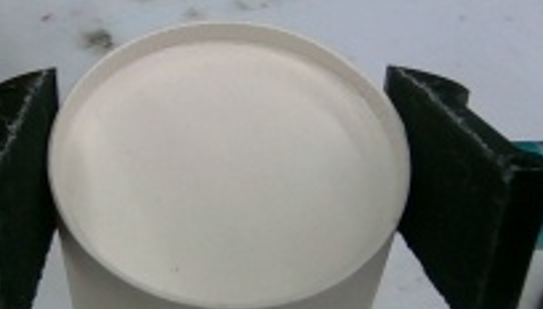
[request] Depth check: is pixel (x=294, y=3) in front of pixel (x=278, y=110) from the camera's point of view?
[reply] No
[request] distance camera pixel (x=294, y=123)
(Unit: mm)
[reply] Approximately 95 millimetres
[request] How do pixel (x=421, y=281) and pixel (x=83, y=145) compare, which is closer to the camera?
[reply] Pixel (x=83, y=145)
